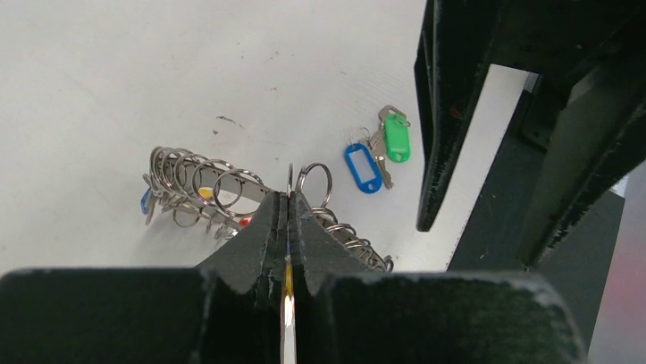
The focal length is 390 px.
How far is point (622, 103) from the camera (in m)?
0.107
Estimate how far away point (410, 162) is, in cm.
36.5
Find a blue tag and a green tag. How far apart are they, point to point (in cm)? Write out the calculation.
Blue tag: at (364, 171), depth ≈ 35.2 cm
Green tag: at (397, 124), depth ≈ 37.3 cm
Difference in the image plane ≈ 5.6 cm
Depth difference = 37.3 - 35.2 = 2.1 cm
Distance = √(difference in the image plane² + depth difference²) = √(5.6² + 2.1²) = 6.0 cm
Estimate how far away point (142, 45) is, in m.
0.378
